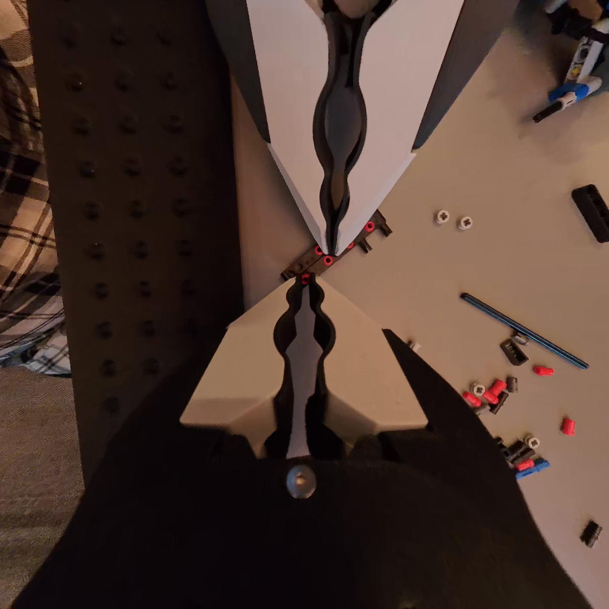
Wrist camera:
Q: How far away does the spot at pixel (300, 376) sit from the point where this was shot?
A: ~167mm
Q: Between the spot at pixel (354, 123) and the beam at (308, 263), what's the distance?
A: ~90mm
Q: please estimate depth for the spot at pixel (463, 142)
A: ~159mm
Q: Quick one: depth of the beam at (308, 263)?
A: ~160mm
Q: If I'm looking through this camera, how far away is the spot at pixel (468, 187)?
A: ~161mm
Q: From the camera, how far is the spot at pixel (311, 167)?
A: ~109mm
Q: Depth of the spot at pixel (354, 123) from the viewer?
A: ~157mm
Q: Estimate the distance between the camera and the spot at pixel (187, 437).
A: ~60mm
